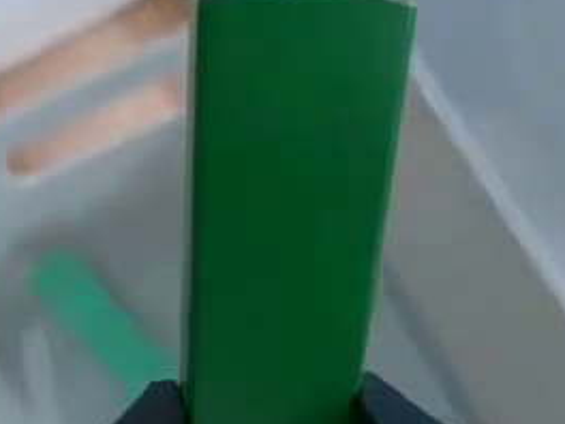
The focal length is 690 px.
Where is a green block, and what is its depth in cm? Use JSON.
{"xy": [302, 54], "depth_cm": 8.0}
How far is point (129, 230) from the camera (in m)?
0.24
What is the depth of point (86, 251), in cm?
23.3
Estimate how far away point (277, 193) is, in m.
0.08
